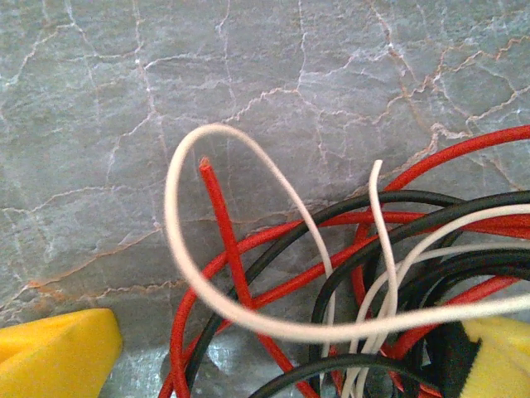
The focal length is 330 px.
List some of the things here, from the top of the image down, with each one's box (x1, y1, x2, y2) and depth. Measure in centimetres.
- red wire: [351, 125, 530, 304]; 9.1 cm
- red wire: [200, 158, 318, 398]; 9.0 cm
- black wire: [186, 190, 464, 389]; 9.3 cm
- black wire: [309, 191, 530, 393]; 8.5 cm
- white wire: [354, 205, 530, 396]; 8.6 cm
- black wire: [398, 249, 530, 310]; 9.2 cm
- black wire: [363, 250, 382, 287]; 9.7 cm
- red wire: [329, 346, 344, 395]; 9.7 cm
- black wire: [249, 354, 437, 398]; 8.2 cm

